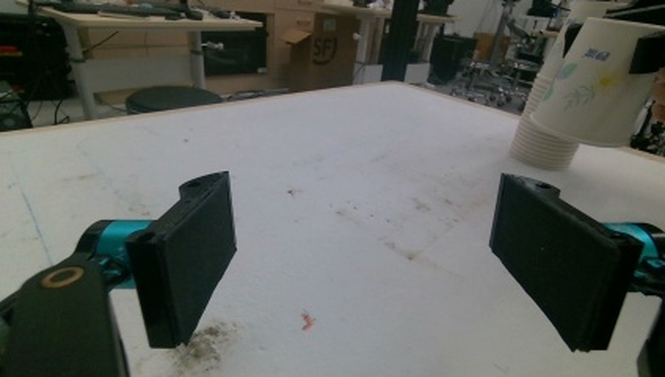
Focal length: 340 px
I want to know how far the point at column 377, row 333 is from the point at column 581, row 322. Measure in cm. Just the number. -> 12.8
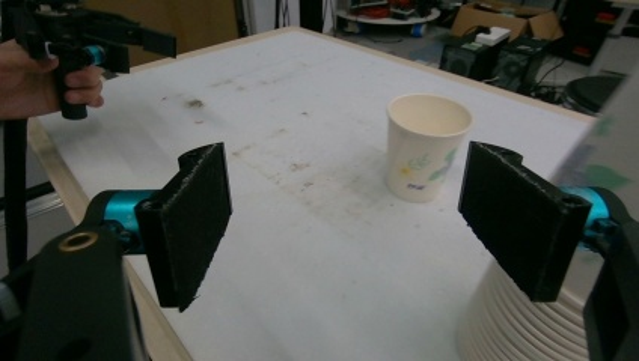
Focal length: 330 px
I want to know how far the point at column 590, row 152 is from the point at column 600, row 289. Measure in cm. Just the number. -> 7.7
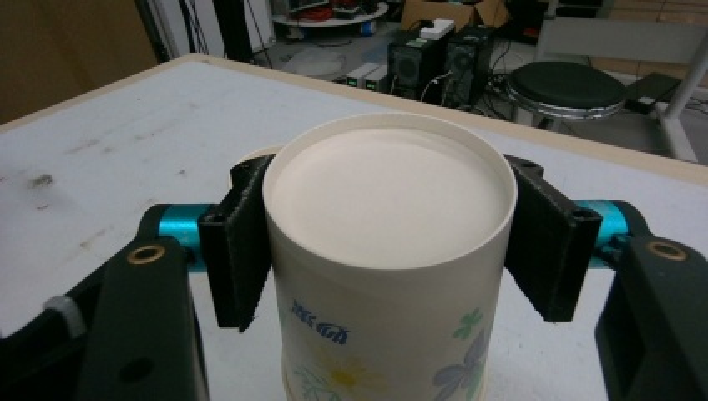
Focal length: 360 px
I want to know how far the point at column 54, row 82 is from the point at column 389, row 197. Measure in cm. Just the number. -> 202.7
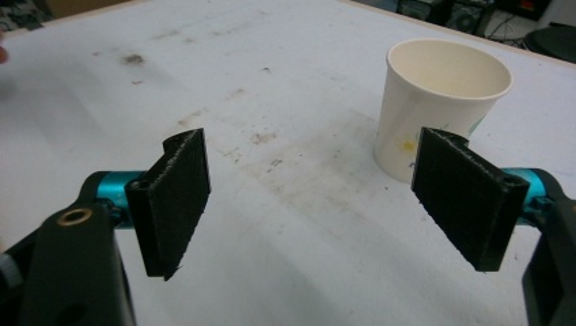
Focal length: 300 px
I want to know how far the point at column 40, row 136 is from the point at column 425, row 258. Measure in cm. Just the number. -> 31.2
